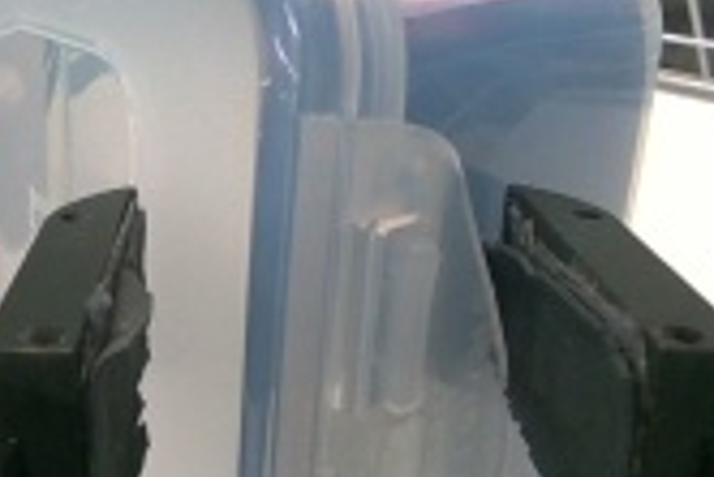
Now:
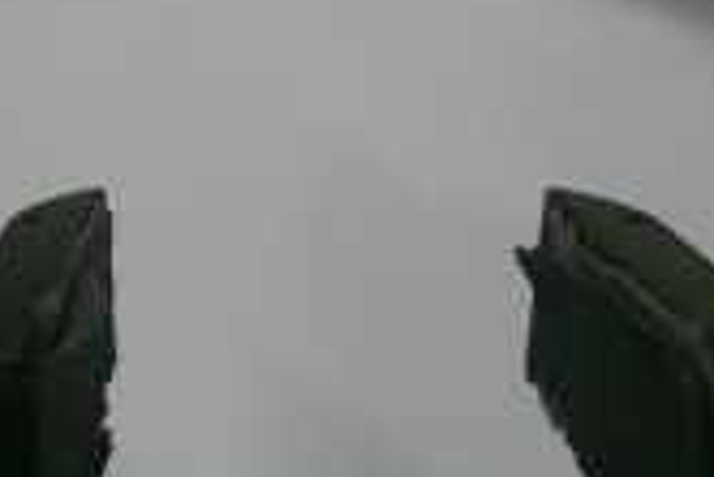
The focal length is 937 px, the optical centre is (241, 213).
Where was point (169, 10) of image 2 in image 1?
out of view
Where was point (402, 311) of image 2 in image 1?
out of view
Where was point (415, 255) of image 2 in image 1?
out of view
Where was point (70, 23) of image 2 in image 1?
out of view
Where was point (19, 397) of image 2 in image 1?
on the gripper
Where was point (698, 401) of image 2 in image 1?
on the gripper
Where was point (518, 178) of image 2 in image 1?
out of view
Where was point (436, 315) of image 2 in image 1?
out of view
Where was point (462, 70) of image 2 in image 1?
out of view
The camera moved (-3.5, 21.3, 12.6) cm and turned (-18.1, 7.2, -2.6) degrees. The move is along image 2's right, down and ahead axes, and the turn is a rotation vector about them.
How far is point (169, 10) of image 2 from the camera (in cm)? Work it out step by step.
In image 1: out of view, so can't triangulate
Depth ≈ 25.3 cm
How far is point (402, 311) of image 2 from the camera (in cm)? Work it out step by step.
In image 1: out of view, so can't triangulate
Depth ≈ 19.0 cm
